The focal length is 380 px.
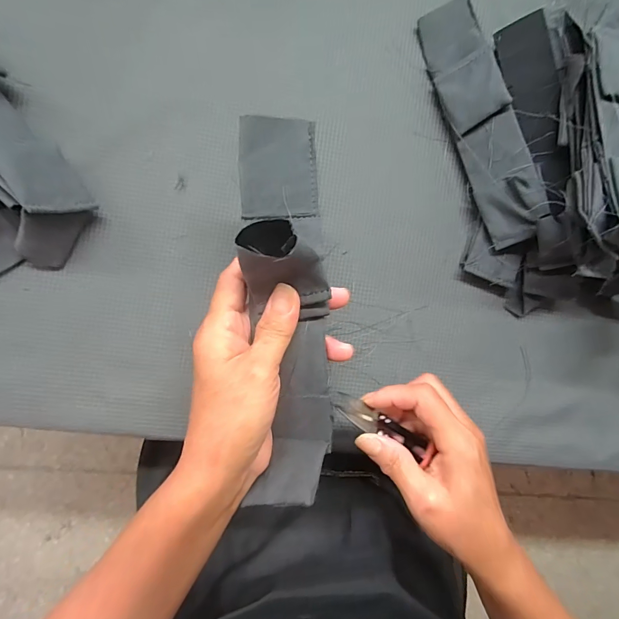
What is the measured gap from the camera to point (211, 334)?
20.5cm

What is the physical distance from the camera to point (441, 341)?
12.83 inches

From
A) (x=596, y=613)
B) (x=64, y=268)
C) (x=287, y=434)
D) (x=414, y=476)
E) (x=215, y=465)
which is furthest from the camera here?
(x=596, y=613)

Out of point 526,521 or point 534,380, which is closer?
point 534,380

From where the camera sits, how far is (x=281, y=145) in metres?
0.221

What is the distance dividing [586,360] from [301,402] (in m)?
0.278

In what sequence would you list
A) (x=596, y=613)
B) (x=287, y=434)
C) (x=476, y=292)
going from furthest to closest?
(x=596, y=613) > (x=476, y=292) > (x=287, y=434)

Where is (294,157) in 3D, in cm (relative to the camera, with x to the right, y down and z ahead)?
(-0.7, -8.5, 22.4)

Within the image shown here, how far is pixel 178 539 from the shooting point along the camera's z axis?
19.2 cm

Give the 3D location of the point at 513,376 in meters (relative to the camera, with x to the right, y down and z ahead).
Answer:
(0.186, 0.062, 0.328)

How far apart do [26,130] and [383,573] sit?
0.396 meters

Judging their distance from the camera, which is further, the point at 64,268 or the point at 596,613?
the point at 596,613

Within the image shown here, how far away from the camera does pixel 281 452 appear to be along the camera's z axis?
23.0 centimetres

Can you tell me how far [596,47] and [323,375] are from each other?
0.955 ft

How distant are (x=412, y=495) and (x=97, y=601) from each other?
0.177m

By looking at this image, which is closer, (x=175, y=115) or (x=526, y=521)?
(x=175, y=115)

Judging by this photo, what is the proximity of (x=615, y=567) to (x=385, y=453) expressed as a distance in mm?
1635

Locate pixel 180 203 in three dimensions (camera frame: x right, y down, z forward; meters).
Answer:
(-0.097, -0.079, 0.304)

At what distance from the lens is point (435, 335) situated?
0.324m

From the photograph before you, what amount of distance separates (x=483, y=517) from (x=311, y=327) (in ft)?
0.485

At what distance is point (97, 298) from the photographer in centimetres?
30.1

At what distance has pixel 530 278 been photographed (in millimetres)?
310

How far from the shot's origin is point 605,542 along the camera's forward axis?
119.5 cm
